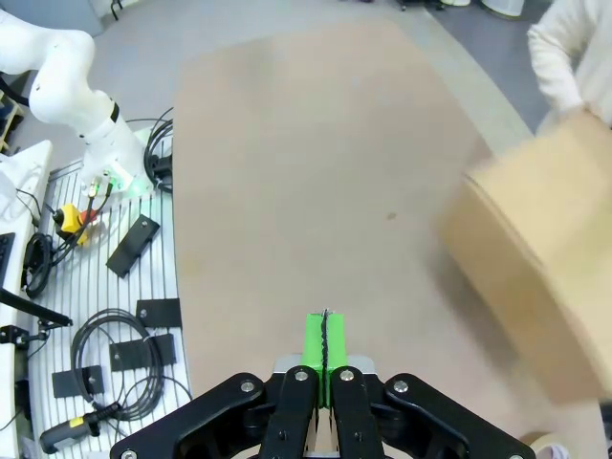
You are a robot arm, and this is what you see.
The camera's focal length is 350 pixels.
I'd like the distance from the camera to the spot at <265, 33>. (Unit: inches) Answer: From the lens, the spot at <265, 33> is about 89.0 inches away.
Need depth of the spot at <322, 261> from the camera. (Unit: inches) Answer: In this image, the depth of the spot at <322, 261> is roughly 20.4 inches.
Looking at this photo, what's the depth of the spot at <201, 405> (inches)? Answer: The spot at <201, 405> sits 3.5 inches from the camera.
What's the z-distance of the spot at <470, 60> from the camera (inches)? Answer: The photo places the spot at <470, 60> at a depth of 78.8 inches.
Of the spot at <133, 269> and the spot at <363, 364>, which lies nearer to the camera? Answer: Between the spot at <133, 269> and the spot at <363, 364>, the one more in the foreground is the spot at <363, 364>.
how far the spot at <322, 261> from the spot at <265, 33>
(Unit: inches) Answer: The direct distance between the spot at <322, 261> and the spot at <265, 33> works out to 92.7 inches.
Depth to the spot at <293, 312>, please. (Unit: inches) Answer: Relative to the camera, the spot at <293, 312> sits at a depth of 19.2 inches.
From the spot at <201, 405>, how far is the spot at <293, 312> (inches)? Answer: The segment joining the spot at <201, 405> and the spot at <293, 312> has a length of 15.9 inches.
